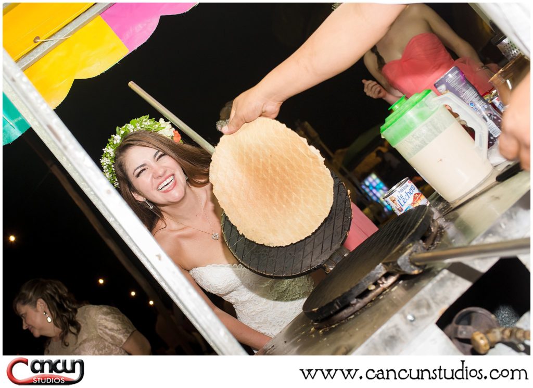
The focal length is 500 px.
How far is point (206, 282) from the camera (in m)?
1.217
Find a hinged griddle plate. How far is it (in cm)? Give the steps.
Pixel: (366, 263)
Edge pixels: (306, 315), (429, 209)
Size in the image = √((429 - 306)² + (315 - 209)²) = 162 px
Physical size ≈ 22.4 cm
Distance from the camera = focal length × physical size / size in the image = 500 × 22.4 / 162 = 69.1 cm
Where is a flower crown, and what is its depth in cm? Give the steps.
Pixel: (127, 130)
Edge pixels: (100, 163), (164, 120)
Size in the image = √((164 - 100)² + (163 - 120)²) = 77 px
Physical size ≈ 17.8 cm
Distance from the camera = focal length × physical size / size in the image = 500 × 17.8 / 77 = 115.6 cm
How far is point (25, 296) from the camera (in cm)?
136.8
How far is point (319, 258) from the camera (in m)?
0.786
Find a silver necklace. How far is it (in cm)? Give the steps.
Pixel: (203, 210)
Edge pixels: (167, 214), (218, 237)
Size in the image = √((218 - 167)² + (237 - 214)²) = 56 px
Physical size ≈ 14.1 cm
Distance from the camera = focal length × physical size / size in the image = 500 × 14.1 / 56 = 125.9 cm
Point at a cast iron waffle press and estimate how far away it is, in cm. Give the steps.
Pixel: (298, 250)
Edge pixels: (240, 261), (351, 220)
Size in the image = √((351 - 240)² + (261 - 220)²) = 118 px
Physical size ≈ 19.1 cm
Distance from the camera = focal length × physical size / size in the image = 500 × 19.1 / 118 = 80.9 cm
